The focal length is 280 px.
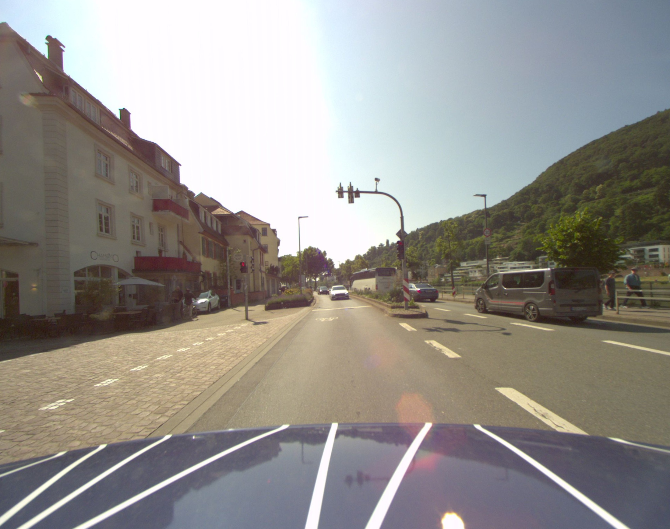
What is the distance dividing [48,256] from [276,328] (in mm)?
11644

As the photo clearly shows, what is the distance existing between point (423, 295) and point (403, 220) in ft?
32.2

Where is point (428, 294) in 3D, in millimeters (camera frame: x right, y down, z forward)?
(6958, 2294, 20519)

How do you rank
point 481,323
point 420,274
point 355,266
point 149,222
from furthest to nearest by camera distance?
point 355,266 > point 420,274 > point 149,222 > point 481,323

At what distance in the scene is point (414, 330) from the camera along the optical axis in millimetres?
8874

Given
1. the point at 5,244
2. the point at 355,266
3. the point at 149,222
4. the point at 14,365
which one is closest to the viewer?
the point at 14,365

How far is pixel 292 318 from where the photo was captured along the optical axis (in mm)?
14114

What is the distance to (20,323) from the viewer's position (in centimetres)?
1202

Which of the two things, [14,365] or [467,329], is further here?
[467,329]

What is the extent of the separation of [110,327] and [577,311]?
16793 mm

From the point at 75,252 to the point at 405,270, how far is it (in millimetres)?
33066

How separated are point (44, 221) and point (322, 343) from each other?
49.1ft

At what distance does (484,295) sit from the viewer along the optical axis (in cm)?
1269

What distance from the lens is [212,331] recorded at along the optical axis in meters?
10.8

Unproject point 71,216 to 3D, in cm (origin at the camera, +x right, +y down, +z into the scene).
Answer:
(-1311, -233, 1398)

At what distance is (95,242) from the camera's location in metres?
15.3

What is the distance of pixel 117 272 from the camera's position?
16.9 m

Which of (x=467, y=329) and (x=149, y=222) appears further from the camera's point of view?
(x=149, y=222)

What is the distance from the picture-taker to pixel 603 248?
1366 centimetres

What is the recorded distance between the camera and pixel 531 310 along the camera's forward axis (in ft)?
32.3

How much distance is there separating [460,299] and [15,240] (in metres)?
26.4

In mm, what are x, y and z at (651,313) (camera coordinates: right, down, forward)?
(12687, 1968, 11007)

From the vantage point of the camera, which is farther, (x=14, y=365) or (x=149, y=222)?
(x=149, y=222)
